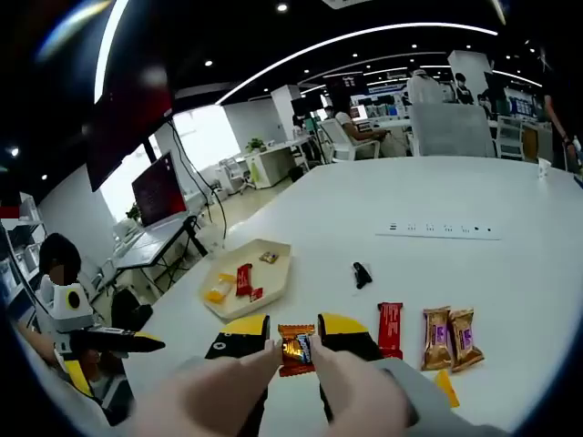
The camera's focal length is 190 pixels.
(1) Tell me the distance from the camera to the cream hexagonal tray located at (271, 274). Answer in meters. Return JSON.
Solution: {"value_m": 0.371}
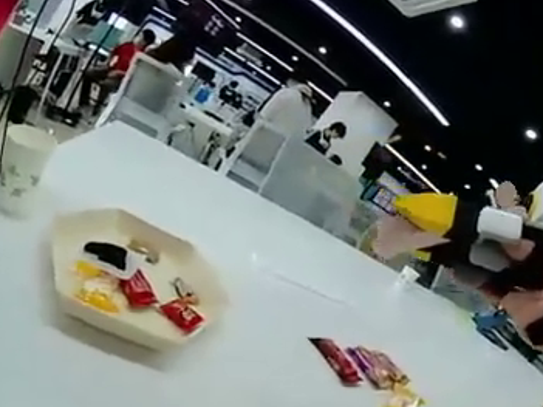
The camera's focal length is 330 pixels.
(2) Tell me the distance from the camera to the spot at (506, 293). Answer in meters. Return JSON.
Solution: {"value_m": 0.209}
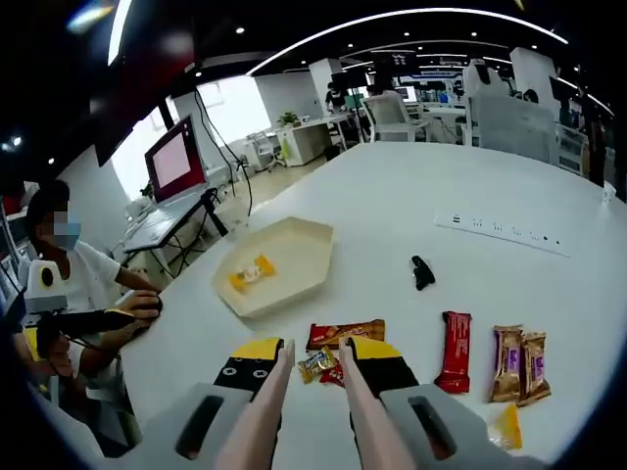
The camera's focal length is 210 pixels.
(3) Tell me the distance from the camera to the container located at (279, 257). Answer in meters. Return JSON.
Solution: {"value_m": 0.355}
